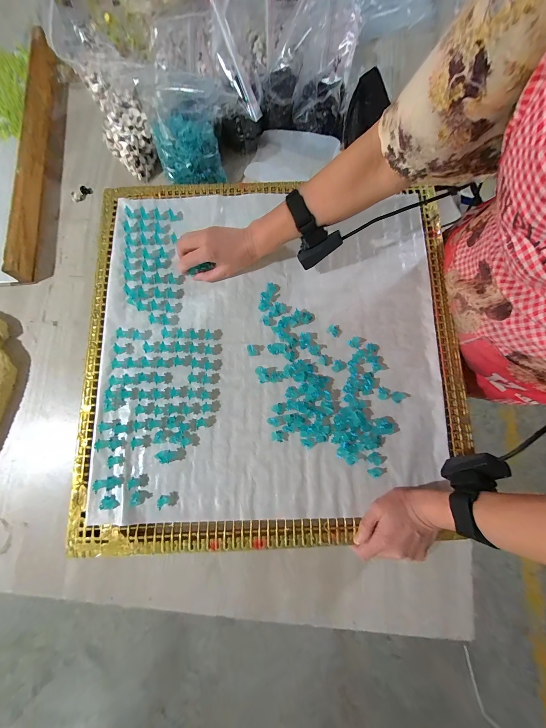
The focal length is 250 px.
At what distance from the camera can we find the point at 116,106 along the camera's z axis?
46.5 centimetres

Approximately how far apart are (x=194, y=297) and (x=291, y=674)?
1.371 m

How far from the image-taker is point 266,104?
0.474 metres

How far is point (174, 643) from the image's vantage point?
108.2 cm

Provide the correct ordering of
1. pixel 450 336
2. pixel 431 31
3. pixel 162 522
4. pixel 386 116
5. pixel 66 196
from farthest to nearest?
pixel 431 31, pixel 66 196, pixel 450 336, pixel 162 522, pixel 386 116

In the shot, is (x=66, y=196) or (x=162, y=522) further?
(x=66, y=196)

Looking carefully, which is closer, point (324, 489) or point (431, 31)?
point (324, 489)

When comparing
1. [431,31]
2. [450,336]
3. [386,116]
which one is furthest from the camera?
[431,31]

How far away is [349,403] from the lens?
0.405m

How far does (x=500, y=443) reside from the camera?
1.026m

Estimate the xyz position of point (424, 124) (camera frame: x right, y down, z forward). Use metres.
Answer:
(0.140, -0.221, 0.232)

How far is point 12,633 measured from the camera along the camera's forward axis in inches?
39.42

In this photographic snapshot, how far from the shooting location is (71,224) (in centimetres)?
49.8

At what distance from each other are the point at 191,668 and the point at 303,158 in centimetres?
173.2

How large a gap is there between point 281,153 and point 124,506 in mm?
700

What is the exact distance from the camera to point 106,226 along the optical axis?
44.1 centimetres

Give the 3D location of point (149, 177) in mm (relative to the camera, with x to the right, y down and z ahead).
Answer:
(-257, -389, 526)

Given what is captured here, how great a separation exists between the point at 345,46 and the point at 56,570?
111.8cm

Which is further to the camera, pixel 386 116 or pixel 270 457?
pixel 270 457

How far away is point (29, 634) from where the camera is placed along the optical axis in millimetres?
1012

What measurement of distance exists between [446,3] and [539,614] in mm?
2144

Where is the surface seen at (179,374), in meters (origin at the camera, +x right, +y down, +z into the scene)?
(-0.154, 0.017, 0.414)

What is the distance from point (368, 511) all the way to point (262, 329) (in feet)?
1.051
